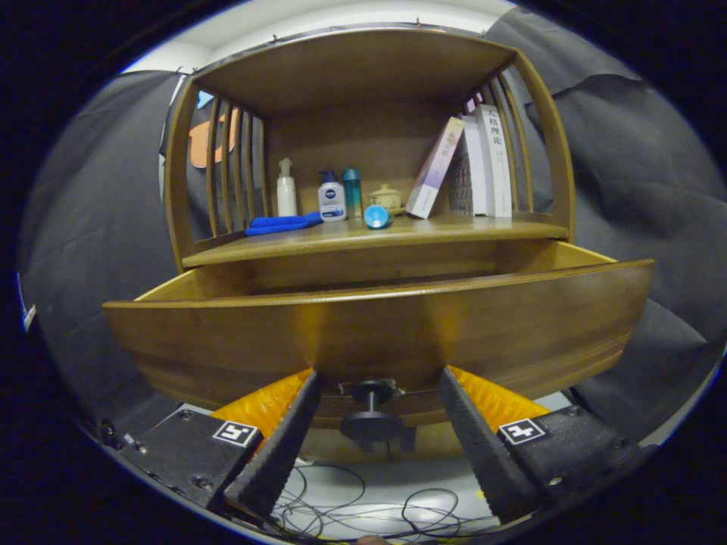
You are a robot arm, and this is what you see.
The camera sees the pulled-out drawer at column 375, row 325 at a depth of 13.1 centimetres.
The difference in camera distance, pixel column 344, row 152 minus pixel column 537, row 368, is 38.7 centimetres.
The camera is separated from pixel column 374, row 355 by 13.8 centimetres.
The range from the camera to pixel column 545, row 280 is 11.8 centimetres.
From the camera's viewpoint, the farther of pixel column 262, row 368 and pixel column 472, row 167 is pixel column 472, row 167.
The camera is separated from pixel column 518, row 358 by 13.9 centimetres.
